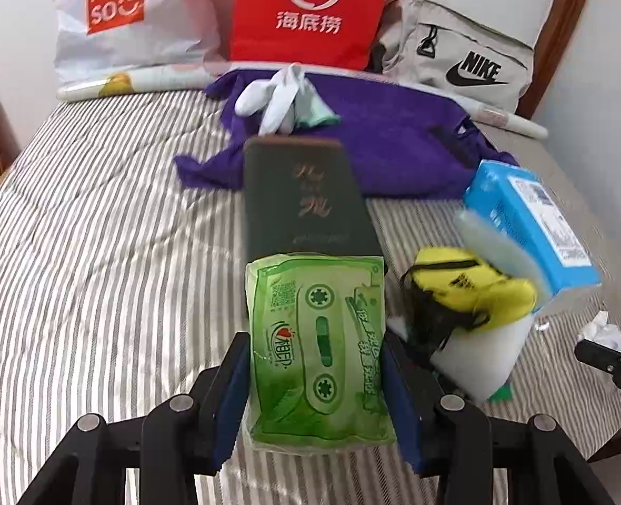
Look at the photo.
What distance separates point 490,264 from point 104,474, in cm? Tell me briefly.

Measured point to point, point 490,264 and point 104,474 are 26 centimeters apart.

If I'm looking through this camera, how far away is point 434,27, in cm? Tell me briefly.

The camera sees point 434,27 at a depth of 42 centimeters.

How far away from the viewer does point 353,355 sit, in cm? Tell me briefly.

Seen from the camera, point 353,355 lies at a depth of 11 centimeters.

